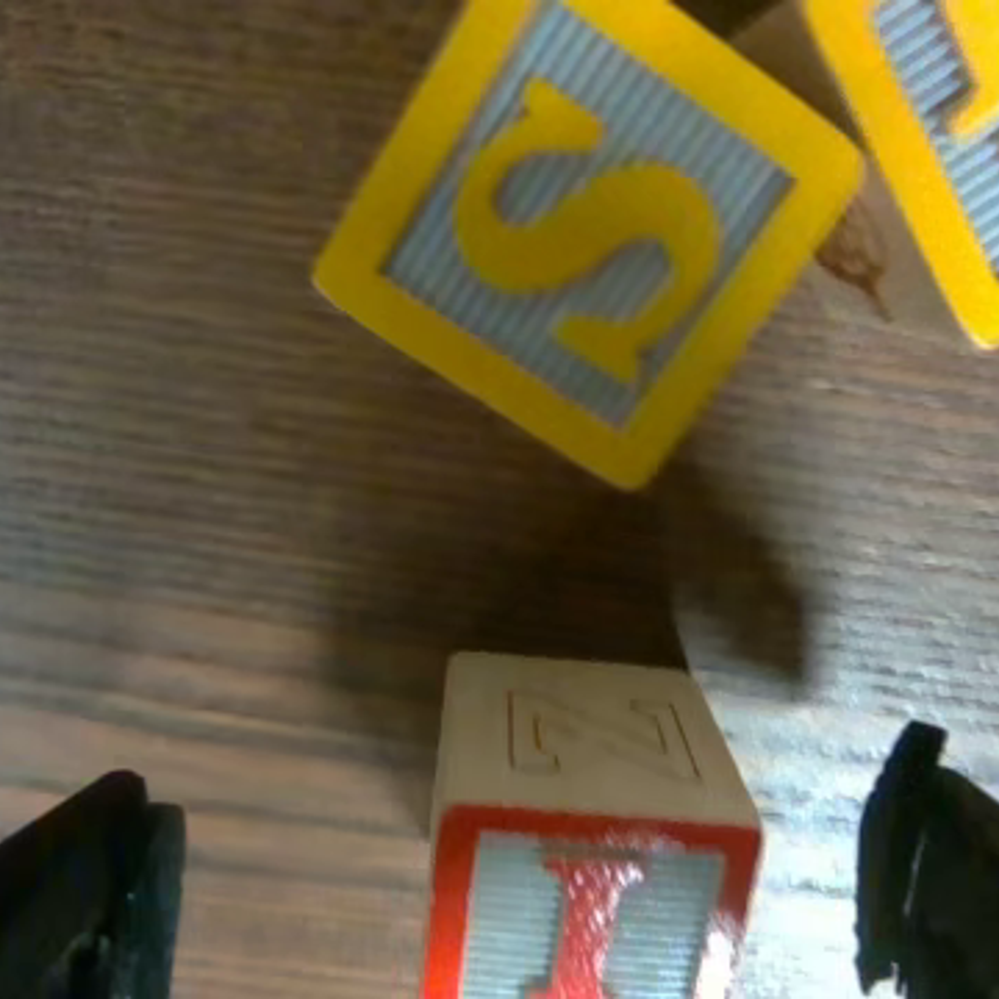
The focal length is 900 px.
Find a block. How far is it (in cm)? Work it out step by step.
Location: (595, 814)
Opposite edges: (432, 824), (759, 843)
Size in the image = √((759 - 432)² + (843 - 824)²) = 328 px
Physical size ≈ 3.0 cm
Distance from the camera = focal length × physical size / size in the image = 900 × 3.0 / 328 = 8.2 cm
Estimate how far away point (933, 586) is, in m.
0.11
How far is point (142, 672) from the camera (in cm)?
11.0
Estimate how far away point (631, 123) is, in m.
0.06
